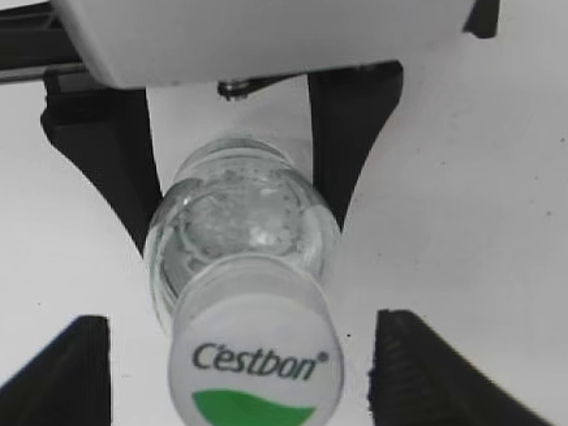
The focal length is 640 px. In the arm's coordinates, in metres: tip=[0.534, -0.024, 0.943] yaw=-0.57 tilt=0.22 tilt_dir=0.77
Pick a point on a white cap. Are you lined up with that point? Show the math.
White cap: at (253, 375)
Where the gripper would land: (246, 361)
Gap right in the image ≈ 0.000 m
Gap up in the image ≈ 0.001 m
Image right, in the arm's axes = (cos(yaw), sin(yaw)) = (cos(-0.57), sin(-0.57)) = (0.842, -0.540)
Image up, in the arm's axes = (-sin(yaw), cos(yaw)) = (0.540, 0.842)
Move = gap right · image right + gap up · image up = 0.000 · (0.842, -0.540) + 0.001 · (0.540, 0.842) = (0.001, 0.001) m
Target = tip + move = (0.534, -0.024) + (0.001, 0.001) = (0.535, -0.023) m
Distance to move = √(0.001² + 0.001²) = 0.001 m
Lined up (within 0.02 m)? 0.001 < 0.02, so yes
